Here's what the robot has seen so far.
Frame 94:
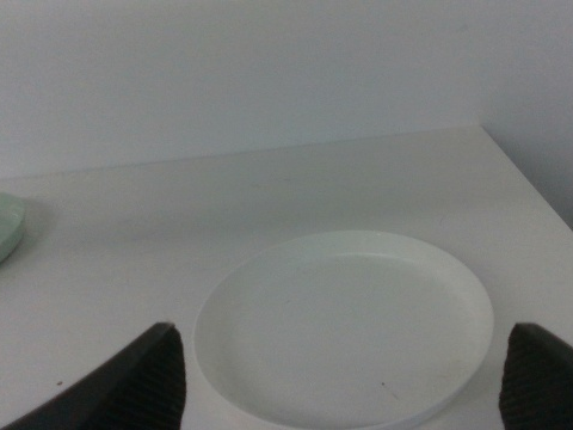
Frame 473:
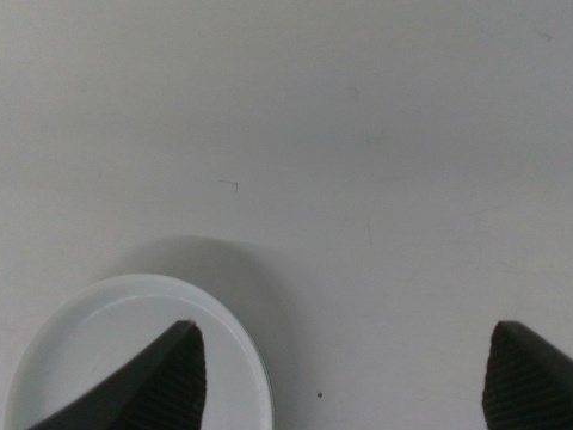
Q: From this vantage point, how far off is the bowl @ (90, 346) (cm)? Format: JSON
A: {"value_cm": 38.9}
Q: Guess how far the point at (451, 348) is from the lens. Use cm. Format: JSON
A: {"value_cm": 31.4}
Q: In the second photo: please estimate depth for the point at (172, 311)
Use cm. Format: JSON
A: {"value_cm": 37.4}
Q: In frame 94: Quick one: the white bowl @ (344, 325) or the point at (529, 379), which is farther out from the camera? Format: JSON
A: {"value": "white bowl @ (344, 325)"}
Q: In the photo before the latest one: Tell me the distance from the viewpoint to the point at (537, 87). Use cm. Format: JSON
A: {"value_cm": 60.7}
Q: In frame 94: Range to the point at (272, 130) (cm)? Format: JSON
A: {"value_cm": 63.9}
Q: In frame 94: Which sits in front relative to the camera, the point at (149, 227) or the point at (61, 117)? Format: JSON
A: {"value": "point at (149, 227)"}
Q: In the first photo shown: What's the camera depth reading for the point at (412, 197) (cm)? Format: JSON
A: {"value_cm": 50.3}
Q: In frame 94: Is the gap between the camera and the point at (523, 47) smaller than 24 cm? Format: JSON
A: {"value": false}
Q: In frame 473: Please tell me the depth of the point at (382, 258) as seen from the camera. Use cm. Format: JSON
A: {"value_cm": 34.1}
